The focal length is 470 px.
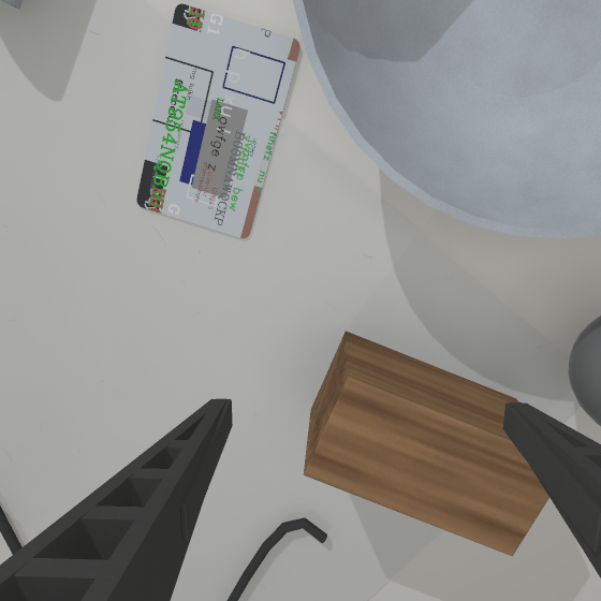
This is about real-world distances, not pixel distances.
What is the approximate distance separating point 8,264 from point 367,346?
0.581 ft

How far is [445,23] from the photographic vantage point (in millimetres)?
186

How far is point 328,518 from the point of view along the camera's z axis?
0.822 feet

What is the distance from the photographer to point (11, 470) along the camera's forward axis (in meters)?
0.258

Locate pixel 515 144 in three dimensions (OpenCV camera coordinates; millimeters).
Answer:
(86, -63, 189)

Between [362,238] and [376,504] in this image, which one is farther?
[376,504]

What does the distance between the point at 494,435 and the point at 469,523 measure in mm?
38

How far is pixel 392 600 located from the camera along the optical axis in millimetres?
261

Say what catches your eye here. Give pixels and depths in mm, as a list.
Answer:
- block [421, 445]: 175 mm
- card [216, 120]: 204 mm

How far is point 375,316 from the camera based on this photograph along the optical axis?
221 mm

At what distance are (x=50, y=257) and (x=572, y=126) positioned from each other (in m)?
0.236

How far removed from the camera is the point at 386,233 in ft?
0.694

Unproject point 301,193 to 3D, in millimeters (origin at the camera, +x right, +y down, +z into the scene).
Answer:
(0, -48, 210)

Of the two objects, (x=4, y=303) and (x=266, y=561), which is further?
(x=266, y=561)

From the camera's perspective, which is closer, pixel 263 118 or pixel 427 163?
pixel 427 163

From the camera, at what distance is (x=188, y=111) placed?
20.4 cm

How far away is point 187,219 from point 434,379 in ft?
0.432

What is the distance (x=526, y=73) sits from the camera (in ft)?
0.619
